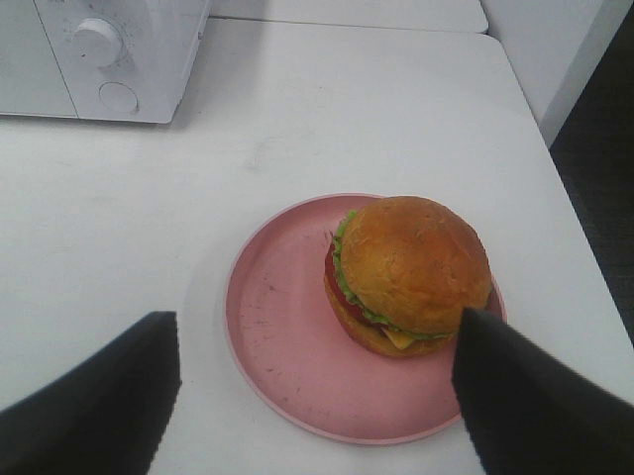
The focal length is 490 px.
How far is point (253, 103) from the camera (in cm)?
56.6
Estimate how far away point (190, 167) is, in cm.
49.5
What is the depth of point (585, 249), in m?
0.456
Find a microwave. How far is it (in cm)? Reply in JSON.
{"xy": [104, 54], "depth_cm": 43.0}
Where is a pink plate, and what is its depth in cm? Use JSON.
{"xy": [282, 337], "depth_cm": 37.8}
